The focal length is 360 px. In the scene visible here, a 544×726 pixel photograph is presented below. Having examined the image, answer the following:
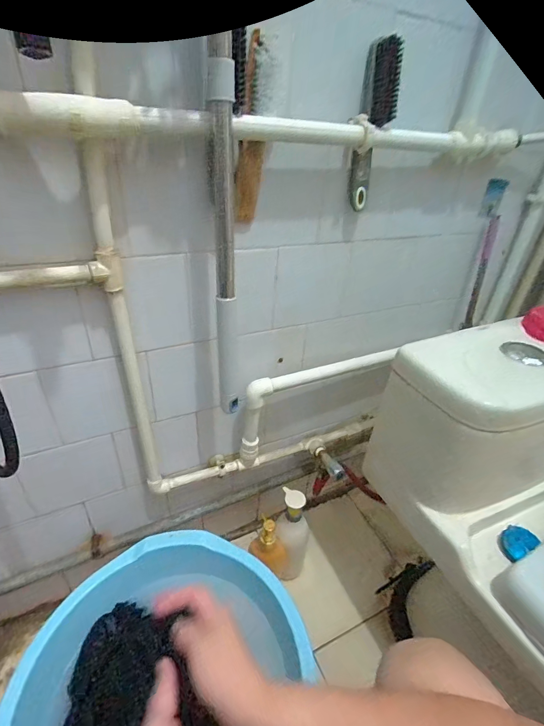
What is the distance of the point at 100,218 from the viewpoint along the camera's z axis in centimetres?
43.1

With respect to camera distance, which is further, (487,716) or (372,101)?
(372,101)

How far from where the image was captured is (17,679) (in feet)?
1.372

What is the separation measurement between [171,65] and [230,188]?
14.7cm

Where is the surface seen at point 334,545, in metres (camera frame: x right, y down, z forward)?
(0.164, 0.479, 0.935)

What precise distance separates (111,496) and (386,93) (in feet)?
2.689

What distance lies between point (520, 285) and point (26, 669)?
122.3 centimetres

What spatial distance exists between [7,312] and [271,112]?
423mm

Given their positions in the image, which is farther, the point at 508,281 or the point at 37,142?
the point at 508,281

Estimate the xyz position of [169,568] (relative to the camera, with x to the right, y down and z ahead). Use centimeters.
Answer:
(-16.9, 33.7, 58.4)

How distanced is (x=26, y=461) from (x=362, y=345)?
2.721ft

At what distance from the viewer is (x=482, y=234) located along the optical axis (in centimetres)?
75.6

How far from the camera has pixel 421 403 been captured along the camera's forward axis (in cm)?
52.4

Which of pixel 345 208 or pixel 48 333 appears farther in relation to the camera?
pixel 345 208

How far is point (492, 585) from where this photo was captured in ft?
1.572

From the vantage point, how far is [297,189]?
572 mm

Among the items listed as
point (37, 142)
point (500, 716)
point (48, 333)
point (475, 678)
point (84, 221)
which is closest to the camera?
point (500, 716)

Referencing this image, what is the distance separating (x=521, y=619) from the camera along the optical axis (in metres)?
0.448

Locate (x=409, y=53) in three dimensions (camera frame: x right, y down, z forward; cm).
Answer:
(25.4, -57.3, 65.9)

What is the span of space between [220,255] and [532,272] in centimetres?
81.1

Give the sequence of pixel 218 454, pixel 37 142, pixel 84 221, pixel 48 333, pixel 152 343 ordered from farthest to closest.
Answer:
pixel 218 454 → pixel 152 343 → pixel 48 333 → pixel 84 221 → pixel 37 142

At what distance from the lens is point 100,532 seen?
0.717m

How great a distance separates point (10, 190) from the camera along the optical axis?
398 mm
